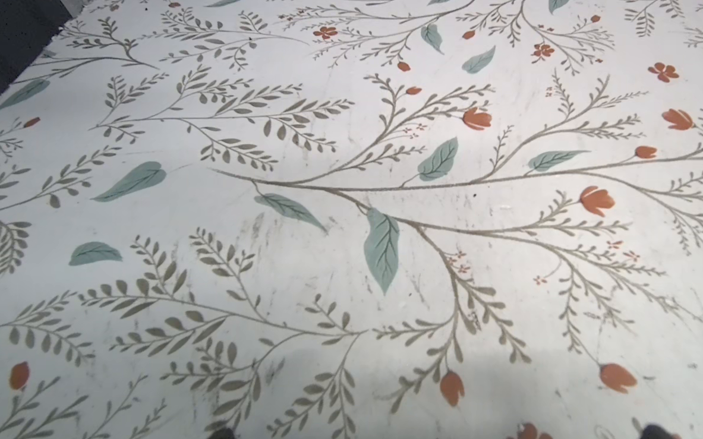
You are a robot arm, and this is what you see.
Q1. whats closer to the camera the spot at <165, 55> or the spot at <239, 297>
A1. spot at <239, 297>

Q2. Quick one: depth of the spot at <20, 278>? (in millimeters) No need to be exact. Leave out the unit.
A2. 201

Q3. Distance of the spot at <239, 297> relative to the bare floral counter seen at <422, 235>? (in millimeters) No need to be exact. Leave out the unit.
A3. 77

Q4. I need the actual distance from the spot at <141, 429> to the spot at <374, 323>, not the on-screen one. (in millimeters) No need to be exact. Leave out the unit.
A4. 82

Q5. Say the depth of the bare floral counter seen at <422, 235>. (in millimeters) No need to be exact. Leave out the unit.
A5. 171

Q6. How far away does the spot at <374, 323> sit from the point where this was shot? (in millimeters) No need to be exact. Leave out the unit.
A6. 153

